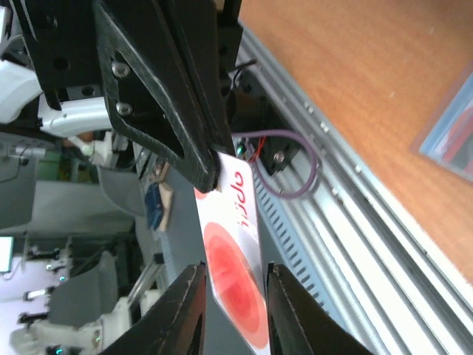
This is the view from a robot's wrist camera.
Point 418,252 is 0.0 in above the table.
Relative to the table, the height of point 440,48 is 0.0 in.
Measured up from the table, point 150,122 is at 9.5 in.
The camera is 11.3 in above the table.
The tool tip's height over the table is 9.0 in.
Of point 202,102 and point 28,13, point 28,13 is higher.
